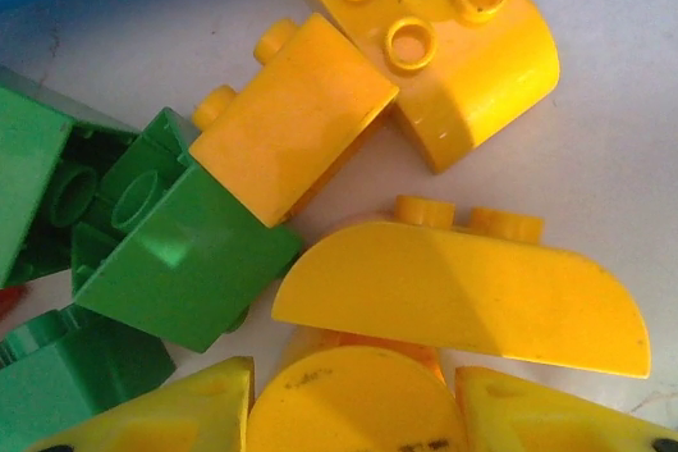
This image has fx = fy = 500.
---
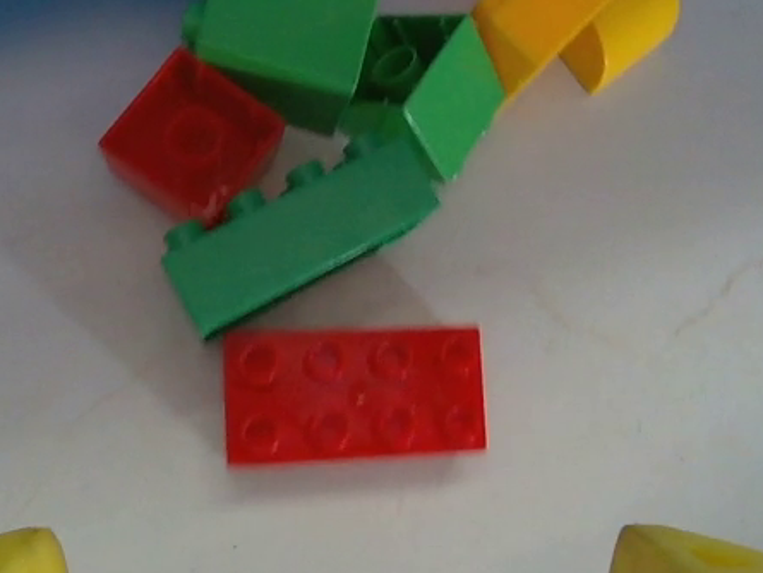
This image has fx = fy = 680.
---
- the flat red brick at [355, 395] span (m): 0.063
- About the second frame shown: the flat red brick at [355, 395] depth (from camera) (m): 0.159
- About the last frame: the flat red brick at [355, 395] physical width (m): 0.030
